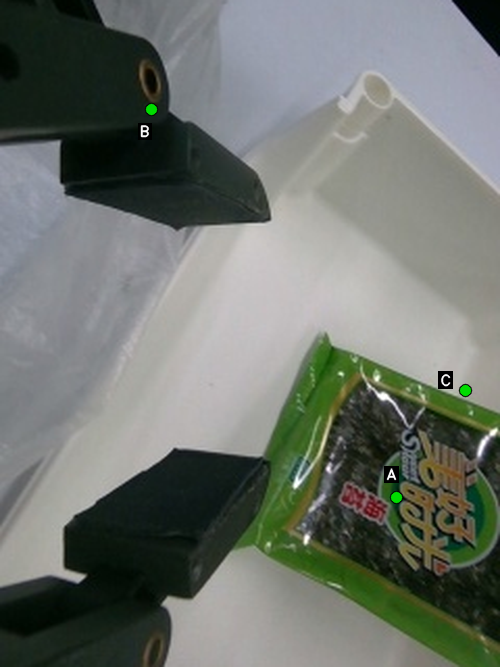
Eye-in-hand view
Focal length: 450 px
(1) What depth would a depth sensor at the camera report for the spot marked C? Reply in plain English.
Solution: The camera is 11.3 inches from the spot marked C.
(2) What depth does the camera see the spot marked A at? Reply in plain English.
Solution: Maybe 7.9 inches.
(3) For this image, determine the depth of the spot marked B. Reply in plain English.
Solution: Depth: 2.6 inches.
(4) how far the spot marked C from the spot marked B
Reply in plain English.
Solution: 11.0 inches
